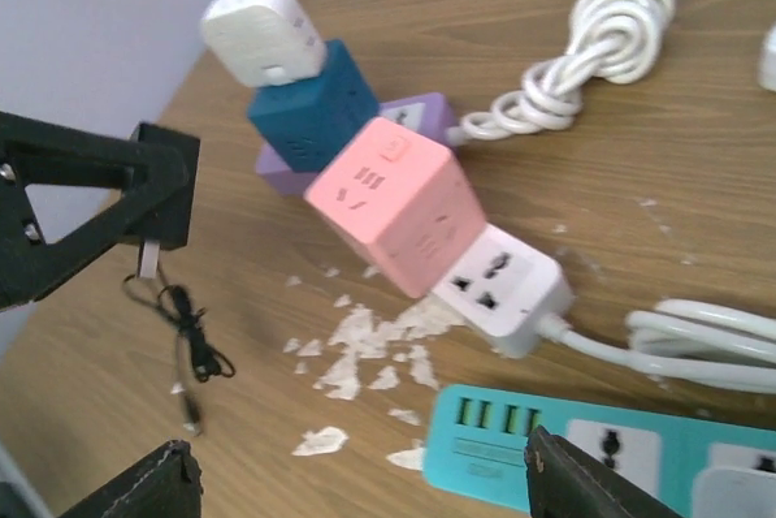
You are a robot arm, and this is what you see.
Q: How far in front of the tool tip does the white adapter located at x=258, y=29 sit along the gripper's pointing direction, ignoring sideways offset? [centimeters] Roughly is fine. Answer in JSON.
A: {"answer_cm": 25}
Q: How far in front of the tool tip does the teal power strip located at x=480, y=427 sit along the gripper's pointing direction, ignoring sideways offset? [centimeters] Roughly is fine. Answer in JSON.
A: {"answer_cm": 11}
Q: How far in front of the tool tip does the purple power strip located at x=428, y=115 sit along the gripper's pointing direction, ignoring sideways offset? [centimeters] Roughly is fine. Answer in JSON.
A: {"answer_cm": 28}
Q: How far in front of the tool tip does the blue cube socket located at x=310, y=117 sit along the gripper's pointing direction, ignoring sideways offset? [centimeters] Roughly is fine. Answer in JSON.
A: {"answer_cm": 26}
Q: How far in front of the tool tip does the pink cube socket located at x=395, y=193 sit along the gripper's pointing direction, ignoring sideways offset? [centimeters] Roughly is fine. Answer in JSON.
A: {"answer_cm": 16}
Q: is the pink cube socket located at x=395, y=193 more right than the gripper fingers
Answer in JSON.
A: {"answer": true}
